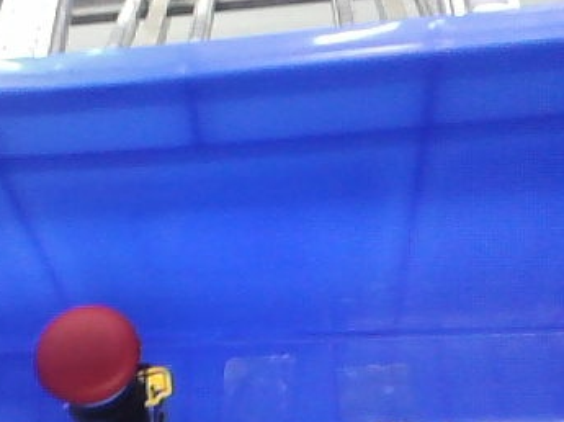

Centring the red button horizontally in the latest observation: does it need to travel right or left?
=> right
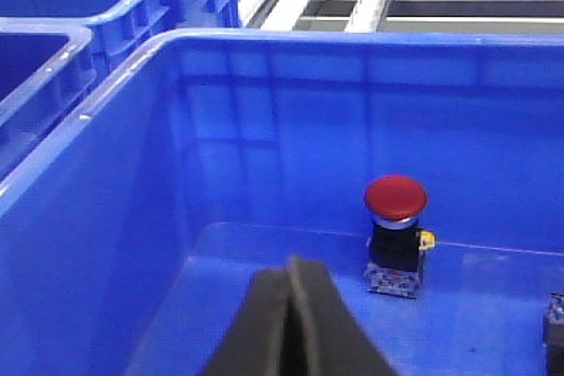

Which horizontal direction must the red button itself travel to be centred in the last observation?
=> left
